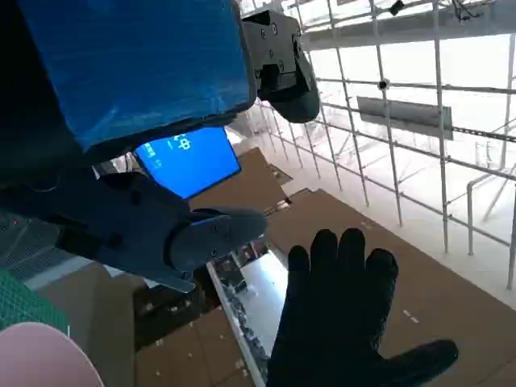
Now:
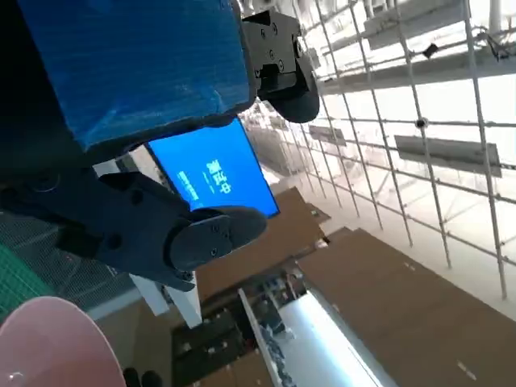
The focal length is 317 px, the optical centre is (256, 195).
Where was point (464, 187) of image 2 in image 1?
[419, 149]
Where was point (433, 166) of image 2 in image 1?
[392, 128]
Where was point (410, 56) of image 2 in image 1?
[377, 12]
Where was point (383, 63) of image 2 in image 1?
[349, 19]
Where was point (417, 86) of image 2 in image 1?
[381, 46]
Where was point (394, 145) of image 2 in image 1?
[356, 107]
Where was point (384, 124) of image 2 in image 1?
[348, 85]
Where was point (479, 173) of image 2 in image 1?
[433, 136]
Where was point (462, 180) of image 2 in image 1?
[417, 142]
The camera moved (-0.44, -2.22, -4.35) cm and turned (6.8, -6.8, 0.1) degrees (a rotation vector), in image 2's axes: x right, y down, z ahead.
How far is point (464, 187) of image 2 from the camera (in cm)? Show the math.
Match in image 1: (419, 149)
Lens distortion: small
With the camera's turn undone = (419, 149) rotated by (-6.8, 6.8, -0.1) degrees = (468, 185)
Disparity in x = 468 − 464 = 4 px, too small to triangulate
Depth by eye ≈ 294.5 cm
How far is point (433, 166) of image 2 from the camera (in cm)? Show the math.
Match in image 1: (392, 128)
Lens distortion: small
With the camera's turn undone = (392, 128) rotated by (-6.8, 6.8, -0.1) degrees = (436, 163)
Disparity in x = 436 − 433 = 3 px, too small to triangulate
Depth by eye ≈ 326.1 cm
